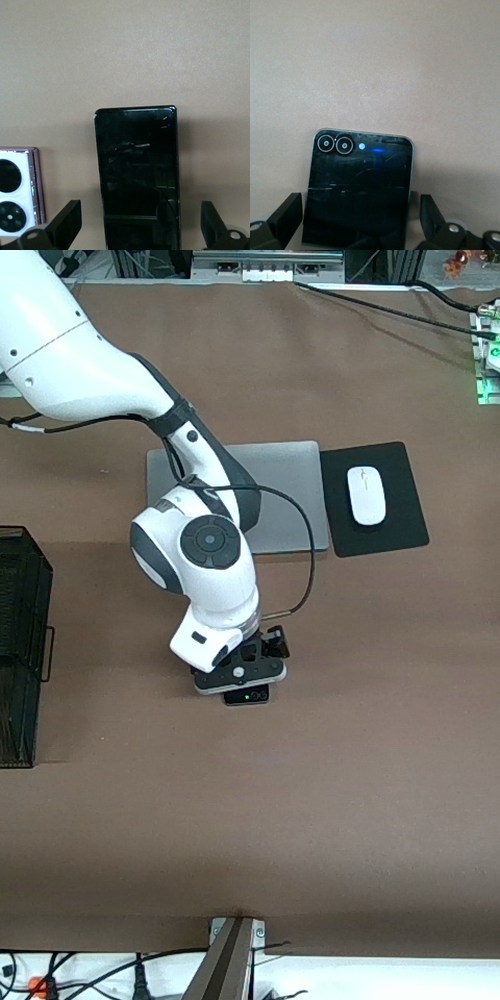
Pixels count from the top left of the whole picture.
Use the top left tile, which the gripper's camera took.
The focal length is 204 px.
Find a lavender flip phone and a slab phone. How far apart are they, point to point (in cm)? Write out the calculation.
Lavender flip phone: at (11, 191), depth ~ 18.5 cm
Slab phone: at (137, 178), depth ~ 17.5 cm
Difference across the image ~ 11.8 cm
Depth difference = 18.5 - 17.5 = 1.0 cm
Straight-line distance = sqrt(difference across the image**2 + depth difference**2) = sqrt(11.8**2 + 1.0**2) = 11.8 cm
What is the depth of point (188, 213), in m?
0.19
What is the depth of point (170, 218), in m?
0.18
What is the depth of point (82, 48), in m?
0.17
